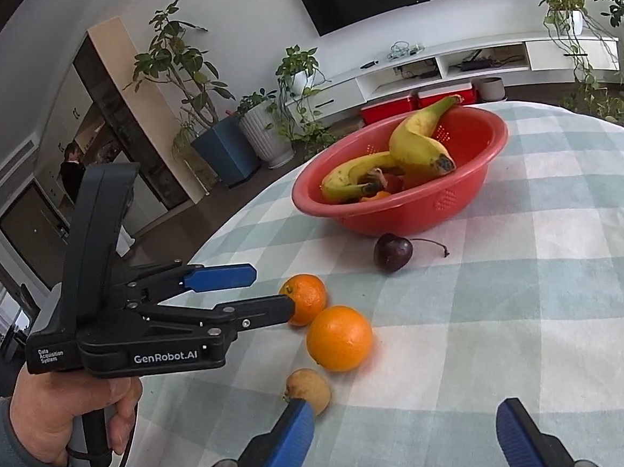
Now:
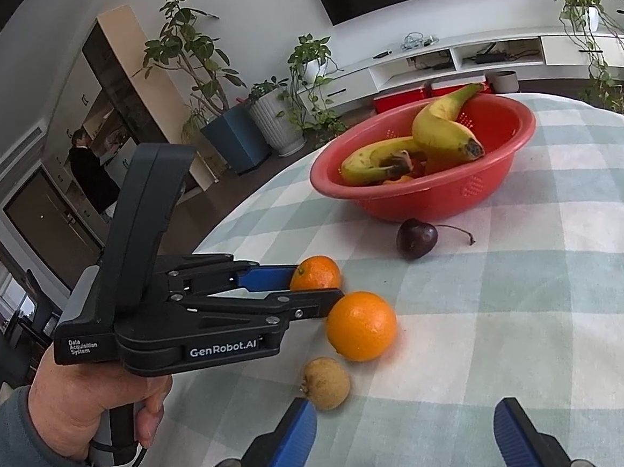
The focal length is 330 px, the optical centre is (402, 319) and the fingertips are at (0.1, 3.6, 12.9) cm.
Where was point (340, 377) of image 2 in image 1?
[321, 387]
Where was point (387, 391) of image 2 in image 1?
[365, 399]
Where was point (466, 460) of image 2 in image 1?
[438, 463]
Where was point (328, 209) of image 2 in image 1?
[311, 225]
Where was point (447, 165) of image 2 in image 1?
[420, 180]
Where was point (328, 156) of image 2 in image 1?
[309, 173]
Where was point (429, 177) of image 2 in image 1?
[402, 193]
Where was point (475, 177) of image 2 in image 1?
[447, 191]
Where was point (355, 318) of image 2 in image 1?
[332, 331]
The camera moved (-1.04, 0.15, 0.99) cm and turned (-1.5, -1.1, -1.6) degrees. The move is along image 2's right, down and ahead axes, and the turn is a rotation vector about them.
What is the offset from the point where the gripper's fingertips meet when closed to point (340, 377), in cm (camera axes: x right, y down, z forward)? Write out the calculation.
In image 1: (321, 387)
Lens distortion: too large to triangulate
Estimated depth ≈ 16.5 cm
Right of the camera = (x − centre x) × depth / focal length = (340 − 402) × 16.5 / 330 = -3.1 cm
Down from the camera = (y − centre y) × depth / focal length = (377 − 319) × 16.5 / 330 = 2.9 cm
From the fingertips = (right, down, depth) − fingertips = (-3.1, 2.9, 16.5) − (0.1, 3.6, 12.9) = (-3.2, -0.7, 3.6) cm
Would the fingertips close on that exact spot? no
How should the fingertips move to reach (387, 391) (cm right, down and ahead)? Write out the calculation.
In image 1: (365, 399)
Lens distortion: too large to triangulate
Estimated depth ≈ 16.9 cm
Right of the camera = (x − centre x) × depth / focal length = (387 − 402) × 16.9 / 330 = -0.8 cm
Down from the camera = (y − centre y) × depth / focal length = (391 − 319) × 16.9 / 330 = 3.7 cm
From the fingertips = (right, down, depth) − fingertips = (-0.8, 3.7, 16.9) − (0.1, 3.6, 12.9) = (-0.9, 0.1, 4.0) cm
Would the fingertips close on that exact spot? no
